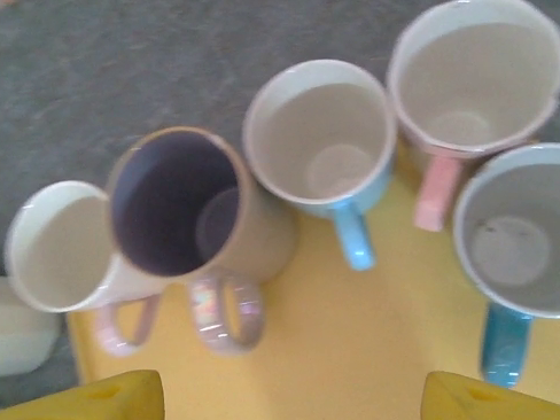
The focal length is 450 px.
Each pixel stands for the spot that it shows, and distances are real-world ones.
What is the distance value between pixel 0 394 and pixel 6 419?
400 mm

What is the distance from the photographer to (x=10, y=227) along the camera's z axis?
428 millimetres

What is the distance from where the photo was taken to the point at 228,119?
386 mm

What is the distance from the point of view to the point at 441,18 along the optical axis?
0.23m

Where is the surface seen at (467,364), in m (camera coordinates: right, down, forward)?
(0.124, 0.102, 0.289)

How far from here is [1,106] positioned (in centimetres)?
46.7

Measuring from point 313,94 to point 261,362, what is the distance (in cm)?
19.4

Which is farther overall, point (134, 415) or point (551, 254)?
point (551, 254)

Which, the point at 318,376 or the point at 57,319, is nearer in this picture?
the point at 318,376

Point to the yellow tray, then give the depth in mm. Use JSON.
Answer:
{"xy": [357, 411], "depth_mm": 302}

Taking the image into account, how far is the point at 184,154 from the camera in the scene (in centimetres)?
27.6

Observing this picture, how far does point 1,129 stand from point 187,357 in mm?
308

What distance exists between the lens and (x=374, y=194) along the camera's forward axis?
257 mm

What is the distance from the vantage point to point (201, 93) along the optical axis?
40.0 cm

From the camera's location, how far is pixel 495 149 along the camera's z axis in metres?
0.21

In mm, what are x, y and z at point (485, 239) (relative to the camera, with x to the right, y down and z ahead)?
(137, 20, 293)

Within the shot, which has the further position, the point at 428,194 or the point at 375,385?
the point at 375,385

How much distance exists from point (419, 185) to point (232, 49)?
204 millimetres
